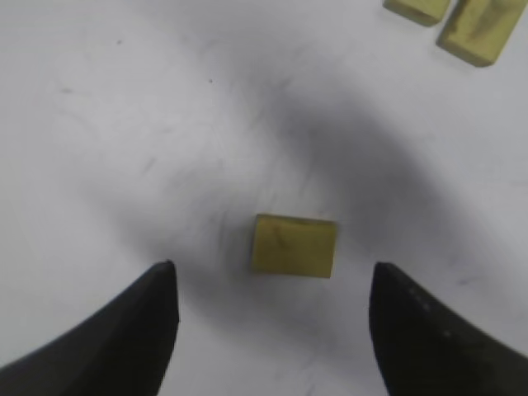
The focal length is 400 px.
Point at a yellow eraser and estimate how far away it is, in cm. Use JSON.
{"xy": [290, 245], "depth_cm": 16.2}
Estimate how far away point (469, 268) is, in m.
0.177
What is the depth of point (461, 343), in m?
0.077
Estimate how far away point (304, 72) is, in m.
0.163
